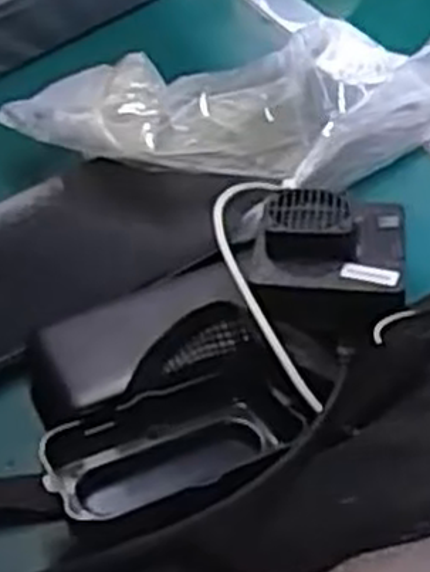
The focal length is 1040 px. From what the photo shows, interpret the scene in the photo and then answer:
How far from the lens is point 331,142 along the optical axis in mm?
620

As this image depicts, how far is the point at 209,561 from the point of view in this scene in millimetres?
407

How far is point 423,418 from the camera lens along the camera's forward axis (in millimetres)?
405

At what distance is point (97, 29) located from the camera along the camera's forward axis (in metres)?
0.88

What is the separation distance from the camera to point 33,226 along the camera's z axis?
621 mm

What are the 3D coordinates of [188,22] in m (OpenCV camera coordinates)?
(-0.024, -0.231, 0.900)

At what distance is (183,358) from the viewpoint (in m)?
0.48

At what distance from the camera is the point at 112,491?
44.4 cm

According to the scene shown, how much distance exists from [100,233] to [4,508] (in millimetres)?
202

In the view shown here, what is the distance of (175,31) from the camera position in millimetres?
890

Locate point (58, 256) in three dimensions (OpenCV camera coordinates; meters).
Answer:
(-0.089, -0.017, 0.594)

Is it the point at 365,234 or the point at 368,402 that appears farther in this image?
the point at 365,234

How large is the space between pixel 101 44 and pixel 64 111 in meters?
0.24

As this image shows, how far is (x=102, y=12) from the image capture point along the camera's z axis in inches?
34.83

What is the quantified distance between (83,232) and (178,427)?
0.19 metres

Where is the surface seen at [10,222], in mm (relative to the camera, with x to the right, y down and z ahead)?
(-124, -39, 627)

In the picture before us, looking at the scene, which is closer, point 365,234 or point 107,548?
point 107,548

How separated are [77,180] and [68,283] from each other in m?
0.11

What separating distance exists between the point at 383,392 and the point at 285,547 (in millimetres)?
73

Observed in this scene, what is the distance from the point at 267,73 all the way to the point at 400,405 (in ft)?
1.22
